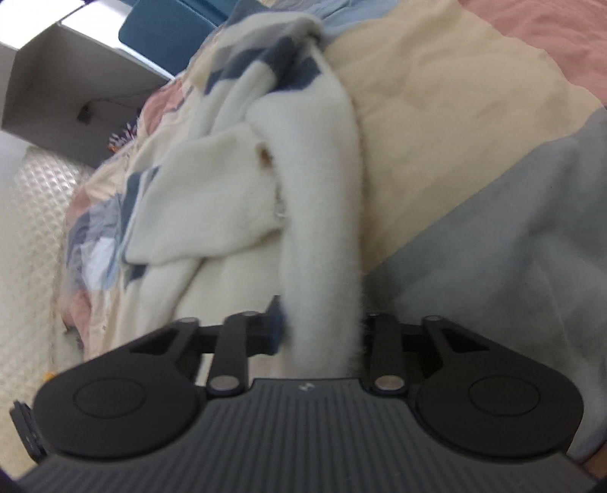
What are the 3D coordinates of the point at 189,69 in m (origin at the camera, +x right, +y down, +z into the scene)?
(-0.321, -0.449, 0.618)

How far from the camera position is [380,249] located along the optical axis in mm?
149

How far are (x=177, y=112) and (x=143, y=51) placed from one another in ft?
3.451

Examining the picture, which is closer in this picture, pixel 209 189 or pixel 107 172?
pixel 209 189

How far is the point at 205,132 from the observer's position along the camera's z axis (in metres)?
0.265

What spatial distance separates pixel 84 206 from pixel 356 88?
989 mm

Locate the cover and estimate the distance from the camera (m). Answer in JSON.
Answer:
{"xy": [447, 125], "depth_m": 0.145}

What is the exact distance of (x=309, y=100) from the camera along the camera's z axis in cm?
16.7

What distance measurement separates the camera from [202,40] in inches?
42.86

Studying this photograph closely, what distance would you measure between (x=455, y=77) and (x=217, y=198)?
0.208 metres

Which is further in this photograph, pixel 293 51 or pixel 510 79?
pixel 293 51

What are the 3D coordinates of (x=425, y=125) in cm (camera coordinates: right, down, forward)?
(7.4, -6.9, 15.6)

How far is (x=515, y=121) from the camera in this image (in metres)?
0.114

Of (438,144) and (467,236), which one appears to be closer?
(467,236)

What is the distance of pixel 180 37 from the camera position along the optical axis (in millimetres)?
1048

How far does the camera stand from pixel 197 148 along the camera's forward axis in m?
0.251

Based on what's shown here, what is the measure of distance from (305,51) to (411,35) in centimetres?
9.8

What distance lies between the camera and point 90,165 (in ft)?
3.610
